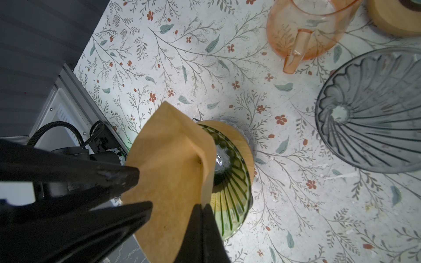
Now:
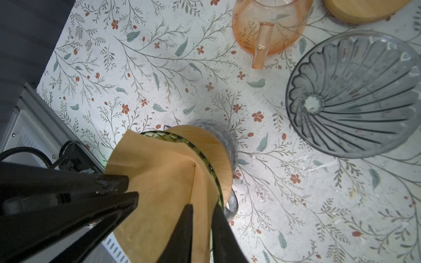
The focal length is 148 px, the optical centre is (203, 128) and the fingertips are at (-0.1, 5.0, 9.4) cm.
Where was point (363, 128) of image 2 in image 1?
[392, 144]
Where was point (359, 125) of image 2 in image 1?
[387, 140]
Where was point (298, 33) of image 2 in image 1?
[335, 41]
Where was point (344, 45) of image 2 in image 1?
[385, 59]
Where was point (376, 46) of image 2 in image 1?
[420, 63]
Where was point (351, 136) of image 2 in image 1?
[377, 150]
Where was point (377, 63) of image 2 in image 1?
[419, 80]
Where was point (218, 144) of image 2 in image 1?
[244, 142]
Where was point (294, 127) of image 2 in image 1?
[320, 134]
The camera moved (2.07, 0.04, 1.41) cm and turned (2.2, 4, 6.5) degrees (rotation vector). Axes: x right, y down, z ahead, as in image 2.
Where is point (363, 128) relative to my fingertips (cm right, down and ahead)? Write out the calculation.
In image 1: (392, 144)
Lens distortion: small
With the camera's turn undone = (392, 144) rotated by (-2.2, -4, -6.5) degrees = (368, 129)
Parallax in x = 368 - 363 = 5 px, too small to triangulate
Depth by eye ≈ 15.5 cm
Right of the camera = (x - centre x) · depth / focal length = (363 - 203) · 15.5 / 148 = 16.8 cm
Down from the camera = (y - centre y) · depth / focal length = (128 - 128) · 15.5 / 148 = 0.0 cm
From the fingertips = (right, down, depth) - fingertips = (16.8, 0.0, 15.5) - (-0.1, 5.0, 9.4) = (16.9, -5.0, 6.1) cm
Is that point where the fingertips would close? no
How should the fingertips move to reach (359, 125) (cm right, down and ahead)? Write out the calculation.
In image 1: (387, 140)
Lens distortion: small
With the camera's turn undone = (387, 140) rotated by (-2.2, -4, -6.5) degrees = (363, 126)
Parallax in x = 363 - 359 = 4 px, too small to triangulate
Depth by eye ≈ 16.1 cm
Right of the camera = (x - centre x) · depth / focal length = (359 - 203) · 16.1 / 148 = 17.0 cm
Down from the camera = (y - centre y) · depth / focal length = (125 - 128) · 16.1 / 148 = -0.3 cm
From the fingertips = (right, down, depth) - fingertips = (17.0, -0.3, 16.1) - (-0.1, 5.0, 9.4) = (17.1, -5.3, 6.7) cm
Is that point where the fingertips would close? no
